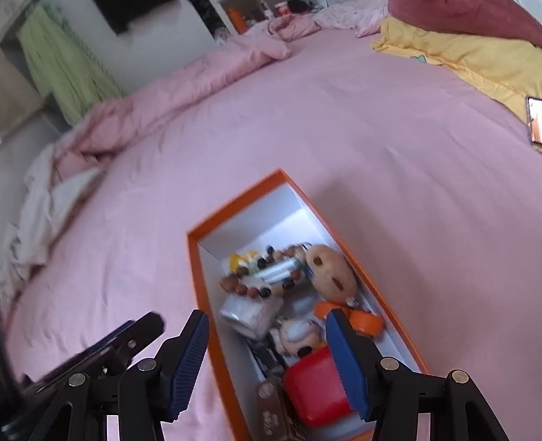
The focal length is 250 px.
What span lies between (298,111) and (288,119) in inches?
1.09

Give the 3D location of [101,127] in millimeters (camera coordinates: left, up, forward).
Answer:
(754, 447, 901)

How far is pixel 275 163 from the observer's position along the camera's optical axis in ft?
1.249

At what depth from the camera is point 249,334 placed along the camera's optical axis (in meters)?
0.198

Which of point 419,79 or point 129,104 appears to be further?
point 129,104

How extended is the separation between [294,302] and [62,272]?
0.689 metres

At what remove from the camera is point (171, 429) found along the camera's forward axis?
18.2 cm

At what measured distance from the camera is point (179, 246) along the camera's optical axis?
356 mm

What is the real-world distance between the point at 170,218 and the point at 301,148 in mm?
247

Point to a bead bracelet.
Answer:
[255,279]

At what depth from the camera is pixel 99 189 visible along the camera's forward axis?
78.5cm

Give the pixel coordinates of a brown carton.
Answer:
[277, 418]

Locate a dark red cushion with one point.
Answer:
(460, 7)

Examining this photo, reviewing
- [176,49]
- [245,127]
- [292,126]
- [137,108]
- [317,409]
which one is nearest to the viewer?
[317,409]

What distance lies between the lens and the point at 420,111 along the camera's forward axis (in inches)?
12.94

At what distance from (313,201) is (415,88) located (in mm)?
331

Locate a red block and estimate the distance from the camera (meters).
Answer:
(317, 389), 0.133 meters

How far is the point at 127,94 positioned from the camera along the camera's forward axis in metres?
1.220

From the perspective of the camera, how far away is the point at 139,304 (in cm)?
31.6

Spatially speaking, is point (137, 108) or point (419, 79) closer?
point (419, 79)

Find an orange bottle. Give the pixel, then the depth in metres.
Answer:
(365,320), 0.165 metres

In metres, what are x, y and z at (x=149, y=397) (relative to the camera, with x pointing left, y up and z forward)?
(0.036, -0.051, 0.055)

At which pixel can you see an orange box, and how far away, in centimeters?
(201, 299), 20.7 centimeters
